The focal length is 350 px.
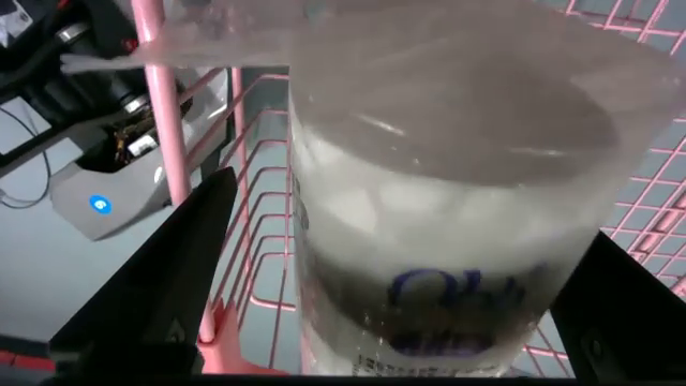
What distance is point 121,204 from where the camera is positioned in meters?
0.764

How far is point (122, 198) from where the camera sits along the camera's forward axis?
75.7cm

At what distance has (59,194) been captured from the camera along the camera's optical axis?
75.6 cm

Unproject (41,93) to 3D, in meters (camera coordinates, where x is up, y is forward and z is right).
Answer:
(0.178, 0.613, -0.520)

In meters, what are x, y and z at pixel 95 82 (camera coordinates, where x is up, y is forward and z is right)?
(0.208, 0.643, -0.446)

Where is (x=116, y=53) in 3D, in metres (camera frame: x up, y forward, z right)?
(0.239, 0.589, -0.375)

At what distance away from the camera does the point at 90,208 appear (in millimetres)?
769

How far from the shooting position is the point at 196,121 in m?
0.650

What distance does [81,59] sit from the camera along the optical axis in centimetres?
60.4

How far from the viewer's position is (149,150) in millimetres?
719

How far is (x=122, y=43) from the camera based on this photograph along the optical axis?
0.580 m

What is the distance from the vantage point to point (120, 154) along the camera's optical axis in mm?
764
